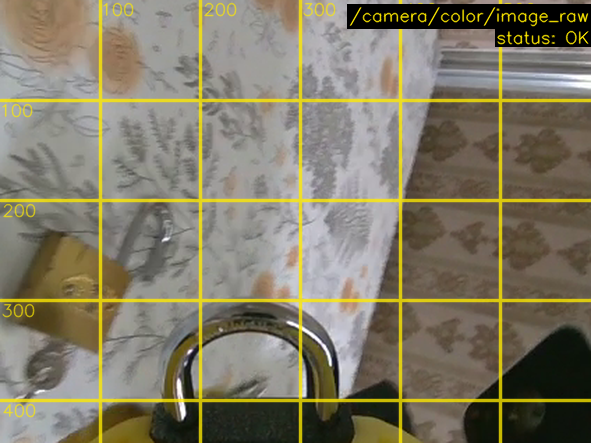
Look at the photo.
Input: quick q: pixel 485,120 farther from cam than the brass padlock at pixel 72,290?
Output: Yes
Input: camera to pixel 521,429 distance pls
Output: Close to 0.127 m.
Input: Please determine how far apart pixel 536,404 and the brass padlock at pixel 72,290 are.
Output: It's about 0.166 m.
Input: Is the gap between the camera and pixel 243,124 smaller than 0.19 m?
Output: No
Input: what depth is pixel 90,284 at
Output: Estimated at 0.215 m.
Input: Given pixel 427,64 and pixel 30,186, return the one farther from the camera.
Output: Farther: pixel 427,64
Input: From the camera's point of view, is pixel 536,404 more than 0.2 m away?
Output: No
